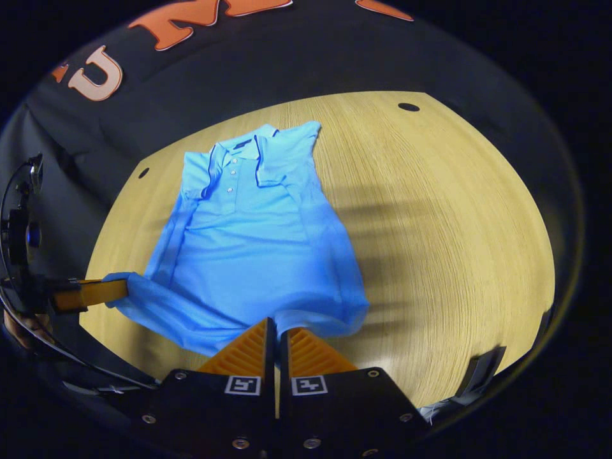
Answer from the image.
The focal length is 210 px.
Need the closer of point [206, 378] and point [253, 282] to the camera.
Point [206, 378], by the look of it.
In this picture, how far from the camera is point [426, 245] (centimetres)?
20.0 cm, roughly.
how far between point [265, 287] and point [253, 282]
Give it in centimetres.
It's about 1.7 cm.
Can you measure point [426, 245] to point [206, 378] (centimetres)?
Around 23.3 cm.
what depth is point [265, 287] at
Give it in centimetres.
The depth is 21.1 cm.
